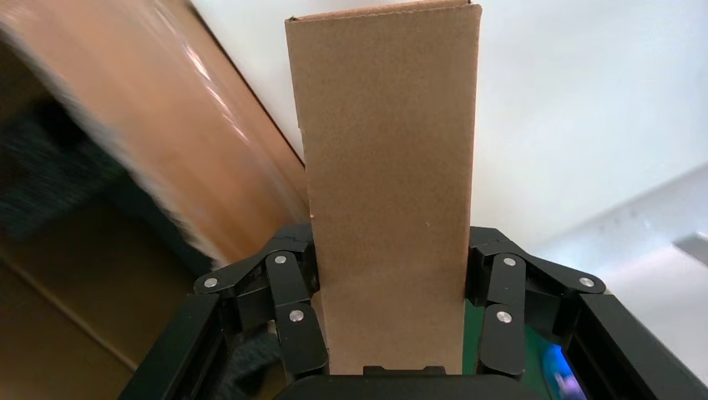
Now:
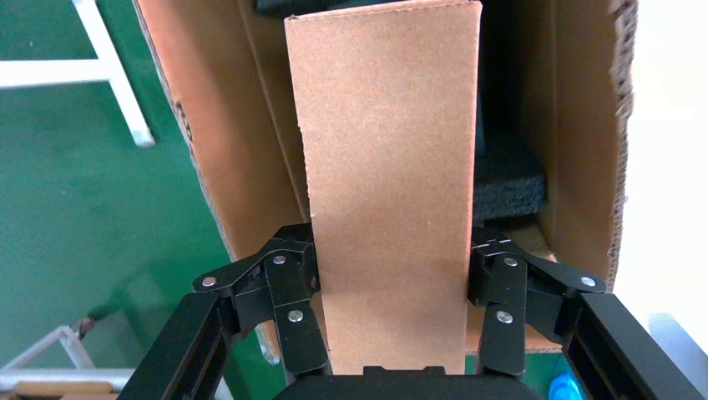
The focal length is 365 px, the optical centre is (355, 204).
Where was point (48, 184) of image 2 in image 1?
out of view
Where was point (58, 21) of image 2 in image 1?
out of view
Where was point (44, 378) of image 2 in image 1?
out of view
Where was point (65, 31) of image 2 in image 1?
out of view
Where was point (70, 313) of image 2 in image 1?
out of view
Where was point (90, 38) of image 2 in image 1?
out of view
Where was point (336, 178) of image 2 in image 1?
moved
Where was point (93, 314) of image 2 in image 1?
out of view
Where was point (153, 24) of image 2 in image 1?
out of view
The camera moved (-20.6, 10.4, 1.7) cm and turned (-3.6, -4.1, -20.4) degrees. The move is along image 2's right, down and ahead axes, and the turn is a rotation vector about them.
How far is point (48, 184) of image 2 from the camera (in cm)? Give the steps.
In image 1: out of view, so can't triangulate
Depth: about 153.0 cm
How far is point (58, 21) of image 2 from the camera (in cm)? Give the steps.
In image 1: out of view, so can't triangulate
Depth: about 117.8 cm
